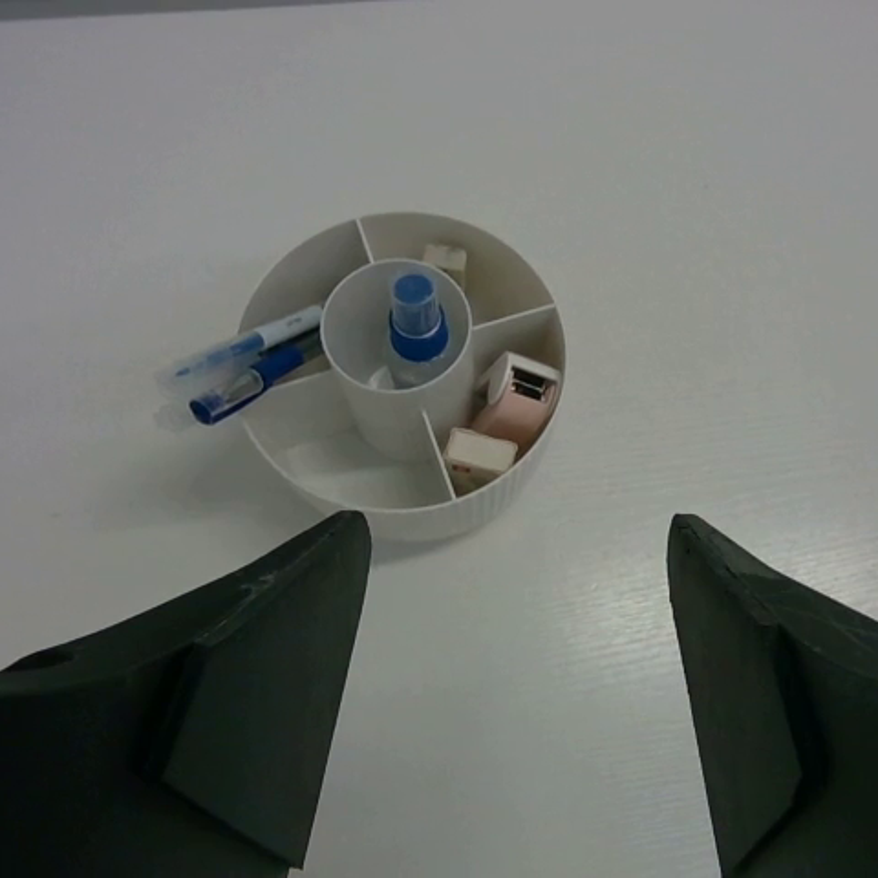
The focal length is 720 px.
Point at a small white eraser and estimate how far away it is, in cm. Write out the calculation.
Pixel: (478, 458)
Edge pixels: (443, 456), (503, 473)
Span in the image = sqrt((503 - 443)**2 + (473 - 456)**2) = 62 px
Real span ~ 2.7 cm
Distance from the camera = focal length * real span / span in the image = 720 * 2.7 / 62 = 31.4 cm
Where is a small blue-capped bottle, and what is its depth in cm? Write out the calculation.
Pixel: (421, 352)
Edge pixels: (390, 331), (447, 331)
Span in the image = 447 - 390 = 57 px
Real span ~ 2.2 cm
Distance from the camera = focal length * real span / span in the image = 720 * 2.2 / 57 = 27.8 cm
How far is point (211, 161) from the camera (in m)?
0.448
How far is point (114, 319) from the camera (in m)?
0.405
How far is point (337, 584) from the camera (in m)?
0.130
